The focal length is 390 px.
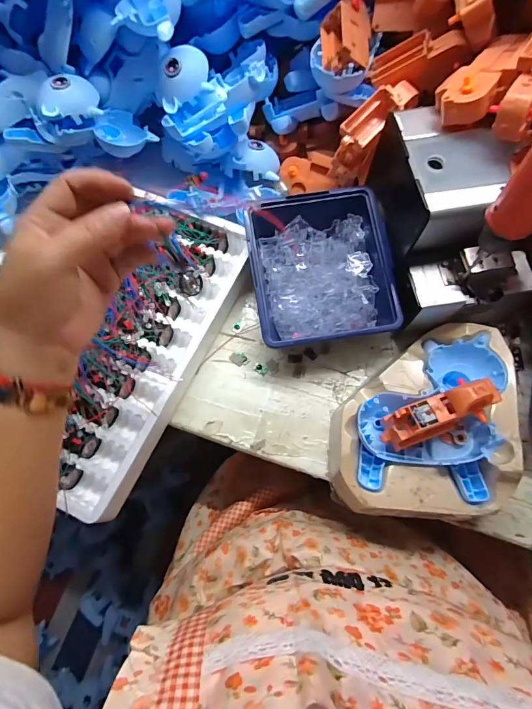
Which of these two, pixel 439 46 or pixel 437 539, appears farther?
pixel 437 539

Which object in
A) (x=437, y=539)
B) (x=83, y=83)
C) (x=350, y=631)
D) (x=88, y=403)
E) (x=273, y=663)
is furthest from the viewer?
(x=437, y=539)

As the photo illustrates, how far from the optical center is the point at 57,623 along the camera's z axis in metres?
0.951

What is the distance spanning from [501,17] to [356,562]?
0.533 m

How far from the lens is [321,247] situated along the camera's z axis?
0.446 meters

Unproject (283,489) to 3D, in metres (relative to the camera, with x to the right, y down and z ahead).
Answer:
(0.022, 0.166, 0.475)

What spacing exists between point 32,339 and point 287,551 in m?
0.277

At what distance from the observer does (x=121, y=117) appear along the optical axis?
48.1cm

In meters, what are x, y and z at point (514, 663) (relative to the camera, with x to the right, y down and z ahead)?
(0.141, 0.175, 0.219)

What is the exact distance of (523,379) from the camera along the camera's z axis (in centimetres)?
42.4

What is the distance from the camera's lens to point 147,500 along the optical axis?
106.1 cm

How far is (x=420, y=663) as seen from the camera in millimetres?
213

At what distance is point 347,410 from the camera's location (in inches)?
14.54

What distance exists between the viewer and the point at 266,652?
7.95 inches

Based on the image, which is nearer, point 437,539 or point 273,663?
point 273,663

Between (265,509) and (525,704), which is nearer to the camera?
(525,704)

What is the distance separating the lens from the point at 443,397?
0.334 m

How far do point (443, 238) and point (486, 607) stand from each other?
33.5 centimetres

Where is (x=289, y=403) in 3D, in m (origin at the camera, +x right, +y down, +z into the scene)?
(0.025, 0.054, 0.420)

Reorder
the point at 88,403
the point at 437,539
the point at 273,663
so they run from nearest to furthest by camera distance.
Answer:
1. the point at 273,663
2. the point at 88,403
3. the point at 437,539

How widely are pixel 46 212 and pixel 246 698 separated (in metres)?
0.287

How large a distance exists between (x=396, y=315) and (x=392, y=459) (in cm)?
14.3

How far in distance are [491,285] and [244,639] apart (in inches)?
14.29
